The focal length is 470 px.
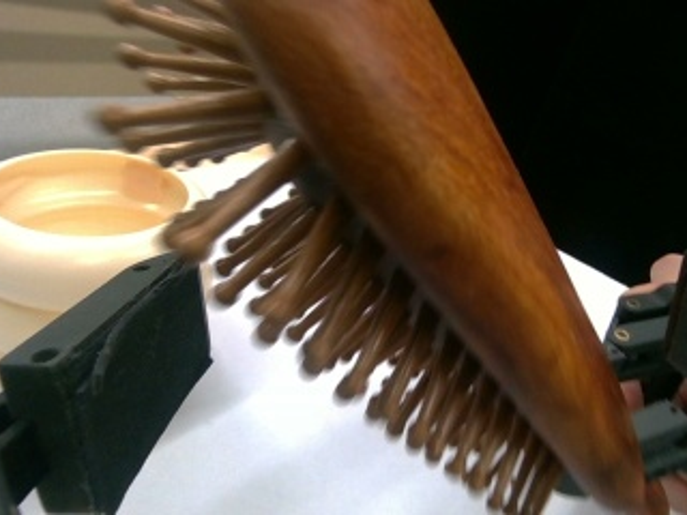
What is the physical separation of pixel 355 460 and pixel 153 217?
16.4 cm

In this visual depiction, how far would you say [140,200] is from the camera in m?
0.25

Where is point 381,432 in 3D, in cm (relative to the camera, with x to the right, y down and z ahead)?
(2.2, 9.9, 26.2)

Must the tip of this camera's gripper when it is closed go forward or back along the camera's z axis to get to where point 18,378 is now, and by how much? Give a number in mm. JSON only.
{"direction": "back", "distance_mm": 50}

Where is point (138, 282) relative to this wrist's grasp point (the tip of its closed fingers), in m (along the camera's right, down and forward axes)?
(-0.054, 0.002, -0.031)

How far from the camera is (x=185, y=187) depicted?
233 millimetres

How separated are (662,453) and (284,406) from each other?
18.7 cm

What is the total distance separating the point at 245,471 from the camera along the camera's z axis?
0.756 ft

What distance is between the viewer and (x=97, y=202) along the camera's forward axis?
9.82 inches

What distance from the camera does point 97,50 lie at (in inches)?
54.79

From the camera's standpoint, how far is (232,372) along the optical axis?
278 millimetres

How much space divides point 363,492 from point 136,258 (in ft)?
0.50

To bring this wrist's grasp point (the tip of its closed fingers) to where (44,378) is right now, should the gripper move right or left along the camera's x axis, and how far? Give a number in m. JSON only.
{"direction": "left", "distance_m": 0.056}

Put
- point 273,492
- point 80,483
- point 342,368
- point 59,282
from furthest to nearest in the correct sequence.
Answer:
1. point 342,368
2. point 273,492
3. point 59,282
4. point 80,483

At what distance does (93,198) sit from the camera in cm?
24.9

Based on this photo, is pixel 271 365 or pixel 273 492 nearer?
pixel 273 492

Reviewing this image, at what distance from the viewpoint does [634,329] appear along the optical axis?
161mm

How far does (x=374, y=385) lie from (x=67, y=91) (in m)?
1.48

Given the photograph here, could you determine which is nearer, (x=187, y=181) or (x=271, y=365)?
(x=187, y=181)

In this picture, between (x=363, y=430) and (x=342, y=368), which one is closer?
(x=363, y=430)

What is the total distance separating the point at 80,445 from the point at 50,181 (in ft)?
0.70

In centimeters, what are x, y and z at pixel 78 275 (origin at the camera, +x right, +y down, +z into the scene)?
(-10.0, 0.7, 18.5)

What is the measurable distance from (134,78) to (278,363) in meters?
1.48

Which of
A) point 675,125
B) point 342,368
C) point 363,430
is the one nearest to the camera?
point 363,430

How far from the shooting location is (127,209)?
252mm

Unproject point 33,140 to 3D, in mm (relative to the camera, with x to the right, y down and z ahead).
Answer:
(-914, -347, 1462)

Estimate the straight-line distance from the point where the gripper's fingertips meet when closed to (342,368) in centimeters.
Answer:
19.8
